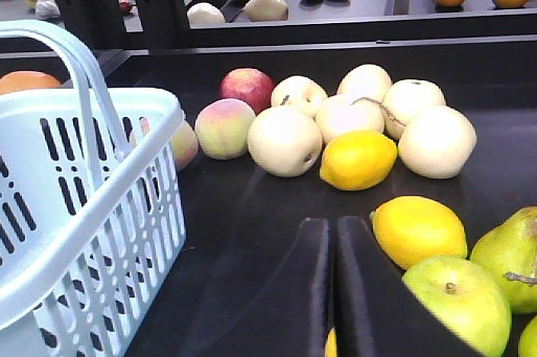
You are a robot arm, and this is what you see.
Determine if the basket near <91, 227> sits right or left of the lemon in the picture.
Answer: Left
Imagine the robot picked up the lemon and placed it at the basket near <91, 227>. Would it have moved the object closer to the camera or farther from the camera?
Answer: Closer
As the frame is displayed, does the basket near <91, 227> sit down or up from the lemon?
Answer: Down
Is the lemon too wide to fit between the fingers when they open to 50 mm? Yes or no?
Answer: Yes
